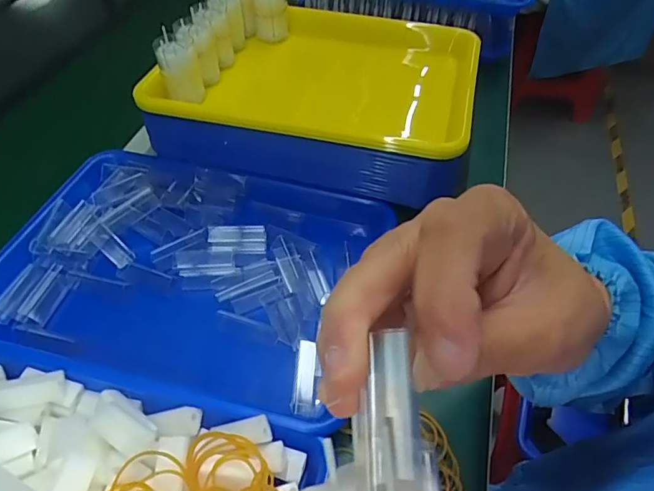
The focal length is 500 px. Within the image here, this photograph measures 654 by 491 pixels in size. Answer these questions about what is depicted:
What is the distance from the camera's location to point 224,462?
313 mm

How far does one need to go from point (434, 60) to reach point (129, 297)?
452 mm

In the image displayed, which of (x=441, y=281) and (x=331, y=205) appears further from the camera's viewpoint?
(x=331, y=205)

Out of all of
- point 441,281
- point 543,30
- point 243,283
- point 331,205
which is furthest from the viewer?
point 543,30

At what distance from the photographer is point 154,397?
1.190 ft

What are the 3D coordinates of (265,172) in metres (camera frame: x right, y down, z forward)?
(-0.063, -0.075, 0.515)

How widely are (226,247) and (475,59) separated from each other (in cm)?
40.0

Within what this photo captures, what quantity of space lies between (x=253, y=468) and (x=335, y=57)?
52.0cm

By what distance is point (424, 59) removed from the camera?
25.00 inches

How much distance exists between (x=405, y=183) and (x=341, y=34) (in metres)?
0.248

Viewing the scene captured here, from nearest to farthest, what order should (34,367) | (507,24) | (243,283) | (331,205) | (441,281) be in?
(441,281), (34,367), (243,283), (331,205), (507,24)

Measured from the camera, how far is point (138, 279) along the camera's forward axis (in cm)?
44.8

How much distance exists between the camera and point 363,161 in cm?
47.7

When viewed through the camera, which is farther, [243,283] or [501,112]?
[501,112]

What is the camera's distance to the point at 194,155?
52.1 centimetres

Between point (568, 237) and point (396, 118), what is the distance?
0.565 meters

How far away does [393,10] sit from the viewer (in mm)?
765

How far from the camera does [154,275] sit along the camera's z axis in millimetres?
451

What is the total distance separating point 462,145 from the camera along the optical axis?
444mm

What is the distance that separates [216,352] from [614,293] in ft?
0.953

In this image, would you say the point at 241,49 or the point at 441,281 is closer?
the point at 441,281

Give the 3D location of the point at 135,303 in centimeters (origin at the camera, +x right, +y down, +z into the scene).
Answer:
(-16.5, 5.0, 43.6)

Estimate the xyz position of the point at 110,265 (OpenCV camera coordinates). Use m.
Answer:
(-0.197, 0.018, 0.461)
